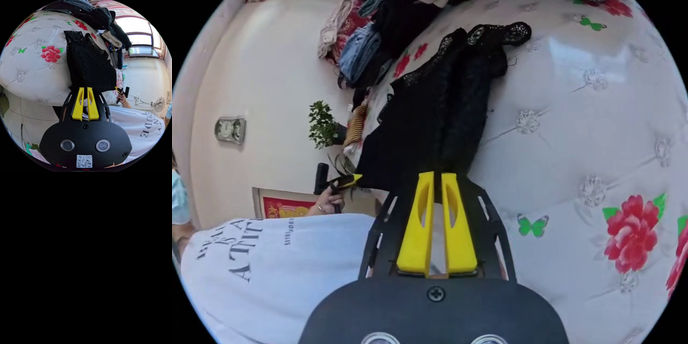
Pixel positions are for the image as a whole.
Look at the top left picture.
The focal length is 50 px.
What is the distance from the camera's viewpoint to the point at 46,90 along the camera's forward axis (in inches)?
5.40

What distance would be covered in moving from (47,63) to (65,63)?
7.4 cm

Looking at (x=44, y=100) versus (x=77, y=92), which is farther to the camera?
(x=44, y=100)

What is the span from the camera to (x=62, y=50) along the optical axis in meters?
0.165

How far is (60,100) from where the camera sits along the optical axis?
6.98 inches

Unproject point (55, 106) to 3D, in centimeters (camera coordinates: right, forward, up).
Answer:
(-13.0, 17.7, -8.0)

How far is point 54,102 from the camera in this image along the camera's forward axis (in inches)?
6.45

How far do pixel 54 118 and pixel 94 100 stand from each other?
1.064m

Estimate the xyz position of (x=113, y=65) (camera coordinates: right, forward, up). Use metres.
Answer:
(0.426, 0.682, 0.349)

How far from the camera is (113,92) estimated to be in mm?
654

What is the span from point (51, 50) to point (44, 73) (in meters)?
0.098

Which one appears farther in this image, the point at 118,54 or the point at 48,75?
the point at 118,54

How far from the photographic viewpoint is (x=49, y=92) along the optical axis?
14.5cm

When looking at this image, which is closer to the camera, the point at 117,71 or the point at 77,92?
the point at 77,92

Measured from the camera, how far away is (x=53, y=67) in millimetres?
147

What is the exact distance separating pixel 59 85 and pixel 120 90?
0.475 meters

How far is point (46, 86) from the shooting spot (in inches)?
5.38
